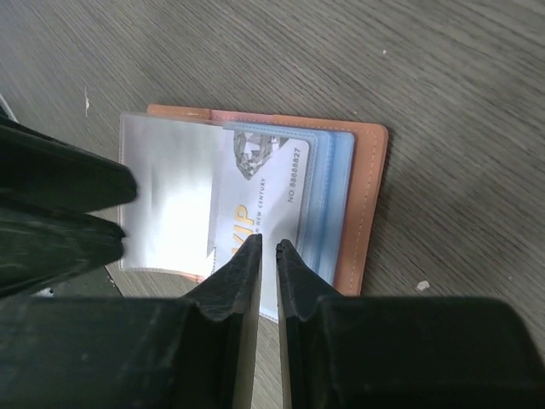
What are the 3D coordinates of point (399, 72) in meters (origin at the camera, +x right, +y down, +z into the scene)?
(0.049, -0.052, 0.130)

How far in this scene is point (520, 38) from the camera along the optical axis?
0.11 m

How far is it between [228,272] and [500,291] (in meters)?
0.10

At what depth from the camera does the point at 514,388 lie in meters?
0.03

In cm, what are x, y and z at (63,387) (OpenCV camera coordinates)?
(-1.9, 1.6, 2.9)

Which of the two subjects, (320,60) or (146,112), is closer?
(320,60)

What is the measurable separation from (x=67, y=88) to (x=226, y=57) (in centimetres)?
18.7

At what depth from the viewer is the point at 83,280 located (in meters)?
0.31

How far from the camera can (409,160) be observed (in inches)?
5.19

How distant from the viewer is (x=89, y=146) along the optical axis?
0.27 metres

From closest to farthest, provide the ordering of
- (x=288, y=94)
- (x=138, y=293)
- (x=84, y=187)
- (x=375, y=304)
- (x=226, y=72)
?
(x=375, y=304) → (x=84, y=187) → (x=288, y=94) → (x=226, y=72) → (x=138, y=293)

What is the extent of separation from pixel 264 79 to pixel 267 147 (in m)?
0.04

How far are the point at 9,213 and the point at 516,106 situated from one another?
6.37 inches

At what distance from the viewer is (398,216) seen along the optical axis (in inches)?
5.39

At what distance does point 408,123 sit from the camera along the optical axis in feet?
0.43

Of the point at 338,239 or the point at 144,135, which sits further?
the point at 144,135

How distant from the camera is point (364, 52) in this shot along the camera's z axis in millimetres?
137

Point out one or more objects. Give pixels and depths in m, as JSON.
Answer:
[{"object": "white credit card", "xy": [264, 183], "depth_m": 0.160}]
